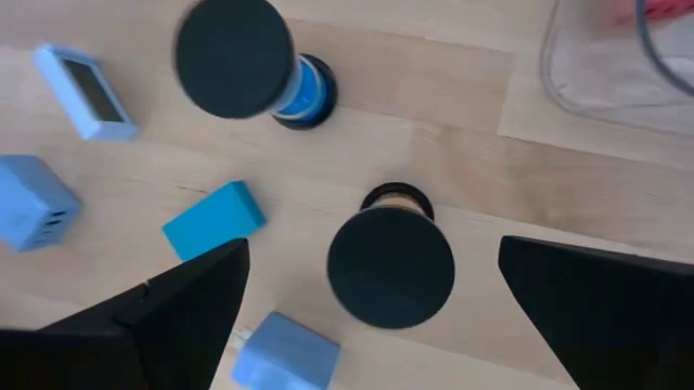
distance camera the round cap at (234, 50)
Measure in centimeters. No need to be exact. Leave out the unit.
13
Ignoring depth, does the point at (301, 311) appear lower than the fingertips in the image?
yes
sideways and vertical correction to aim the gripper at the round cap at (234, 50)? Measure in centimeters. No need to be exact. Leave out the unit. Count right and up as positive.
-5, +6
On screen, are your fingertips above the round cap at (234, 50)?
no
